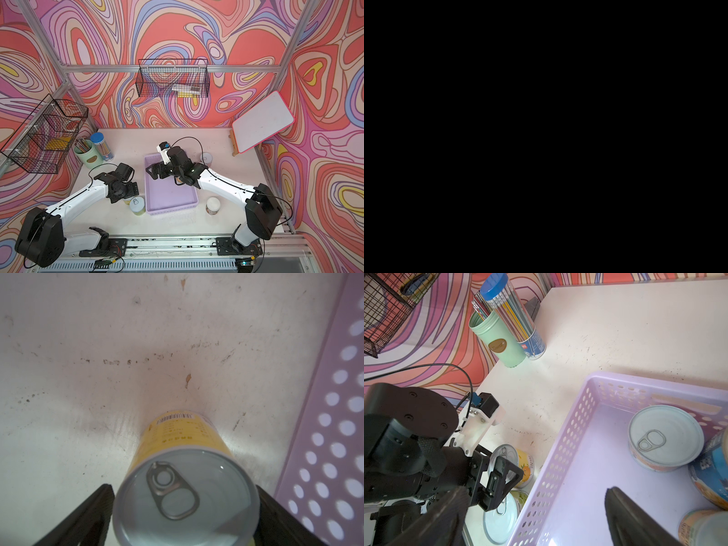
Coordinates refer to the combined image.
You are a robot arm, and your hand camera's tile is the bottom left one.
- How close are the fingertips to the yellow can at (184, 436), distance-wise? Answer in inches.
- 1.5 in.
